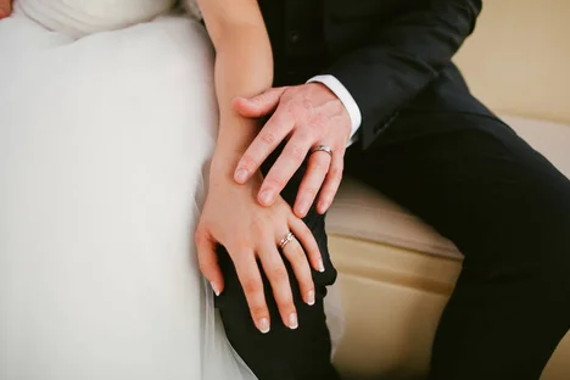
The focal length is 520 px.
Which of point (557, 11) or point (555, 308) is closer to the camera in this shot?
point (555, 308)

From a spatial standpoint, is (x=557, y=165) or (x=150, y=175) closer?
(x=150, y=175)

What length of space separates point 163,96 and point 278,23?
26 cm

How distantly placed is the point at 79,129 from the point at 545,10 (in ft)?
3.08

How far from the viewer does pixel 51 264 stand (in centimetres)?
54

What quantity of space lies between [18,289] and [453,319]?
1.80ft

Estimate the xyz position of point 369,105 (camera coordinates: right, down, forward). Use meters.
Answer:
(0.11, -0.11, 0.69)

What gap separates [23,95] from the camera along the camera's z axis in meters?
0.62

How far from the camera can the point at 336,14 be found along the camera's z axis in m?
0.77

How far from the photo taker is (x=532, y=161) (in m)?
0.72

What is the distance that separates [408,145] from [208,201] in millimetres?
351

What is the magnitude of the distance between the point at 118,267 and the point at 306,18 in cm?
46

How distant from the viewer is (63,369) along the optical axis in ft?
1.74

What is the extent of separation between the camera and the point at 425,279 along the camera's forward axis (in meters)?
0.78

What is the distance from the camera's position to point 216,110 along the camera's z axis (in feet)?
2.26

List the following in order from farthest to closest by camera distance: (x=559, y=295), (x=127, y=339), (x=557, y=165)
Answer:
1. (x=557, y=165)
2. (x=559, y=295)
3. (x=127, y=339)

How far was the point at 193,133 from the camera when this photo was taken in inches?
25.3

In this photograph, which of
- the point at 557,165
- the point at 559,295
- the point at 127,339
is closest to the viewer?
the point at 127,339

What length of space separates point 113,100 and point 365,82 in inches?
12.7

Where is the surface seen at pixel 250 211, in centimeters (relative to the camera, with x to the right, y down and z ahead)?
(-4, 2, 57)

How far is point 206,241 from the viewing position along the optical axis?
1.90ft

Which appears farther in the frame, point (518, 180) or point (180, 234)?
point (518, 180)

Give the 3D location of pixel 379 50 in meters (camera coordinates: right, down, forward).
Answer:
(0.13, -0.20, 0.74)
